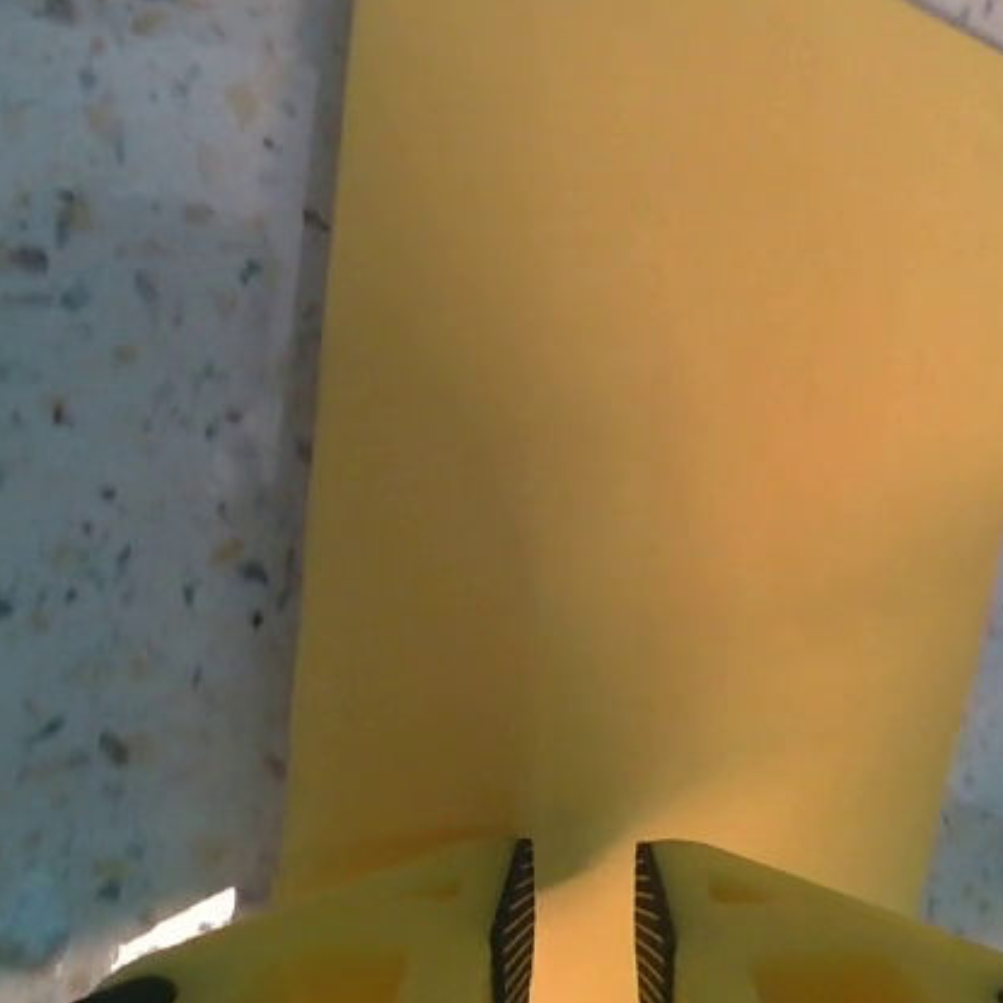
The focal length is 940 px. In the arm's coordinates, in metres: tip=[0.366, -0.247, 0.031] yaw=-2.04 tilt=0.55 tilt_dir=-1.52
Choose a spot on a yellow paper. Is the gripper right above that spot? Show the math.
Yellow paper: pixel (704, 230)
Spot straight below the gripper: (515, 806)
Offset right in the picture ≈ 0.023 m
Offset up in the picture ≈ 0.065 m
Picture right, in the arm's axes = (cos(yaw), sin(yaw)) = (cos(-2.04), sin(-2.04)) = (-0.452, -0.892)
Picture up, in the arm's axes = (-sin(yaw), cos(yaw)) = (0.892, -0.452)
Move = offset right · picture right + offset up · picture up = 0.023 · (-0.452, -0.892) + 0.065 · (0.892, -0.452) = (0.048, -0.050) m
Goal = tip + move = (0.366, -0.247) + (0.048, -0.050) = (0.414, -0.297) m
Length of the move = √(0.048² + (-0.050)²) = 0.069 m
Lined up (within 0.02 m)? 0.069 ≥ 0.02, so no
